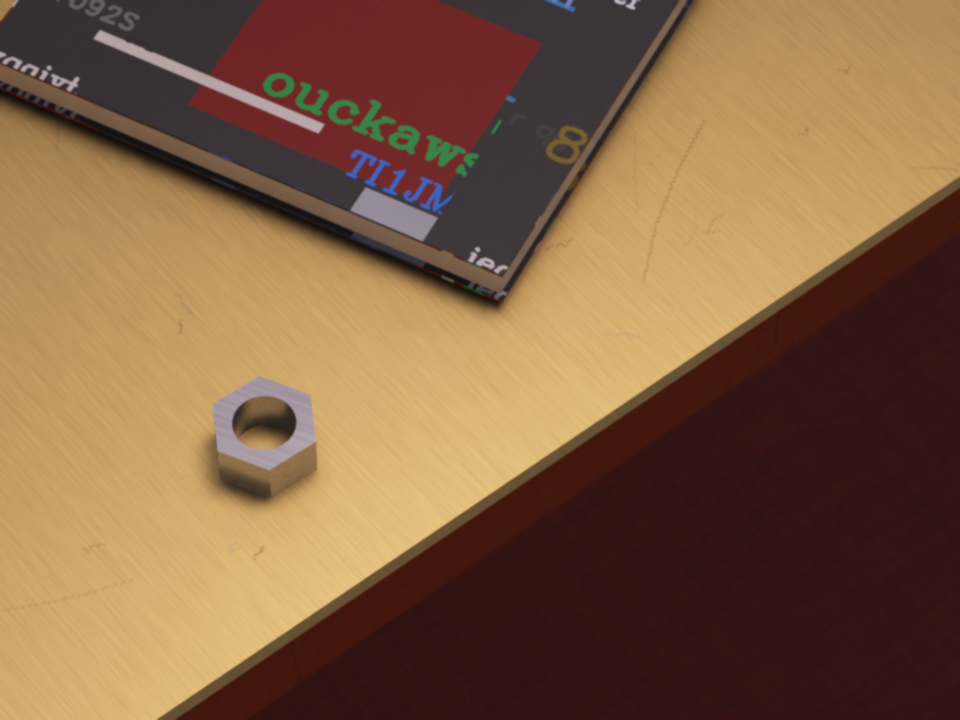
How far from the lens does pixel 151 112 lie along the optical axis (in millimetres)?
1141

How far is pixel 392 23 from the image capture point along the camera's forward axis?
1.160 metres

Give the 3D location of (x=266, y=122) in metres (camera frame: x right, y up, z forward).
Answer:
(-0.058, 0.065, 1.140)

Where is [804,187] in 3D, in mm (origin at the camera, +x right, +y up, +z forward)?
(89, 47, 1148)

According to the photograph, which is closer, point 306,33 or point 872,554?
point 306,33

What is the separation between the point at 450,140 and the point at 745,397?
29.46 inches

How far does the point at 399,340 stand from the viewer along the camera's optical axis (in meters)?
1.117

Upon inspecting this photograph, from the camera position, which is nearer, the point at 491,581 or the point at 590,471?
the point at 590,471

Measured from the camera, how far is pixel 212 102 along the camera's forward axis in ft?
3.751

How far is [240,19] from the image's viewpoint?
1160mm

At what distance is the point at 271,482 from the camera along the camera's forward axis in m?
1.082

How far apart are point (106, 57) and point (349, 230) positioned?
8.5cm

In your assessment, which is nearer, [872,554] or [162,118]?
[162,118]

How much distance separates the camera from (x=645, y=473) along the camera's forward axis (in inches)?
72.69

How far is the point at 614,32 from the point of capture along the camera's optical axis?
1159mm

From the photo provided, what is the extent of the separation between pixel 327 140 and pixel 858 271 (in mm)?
150
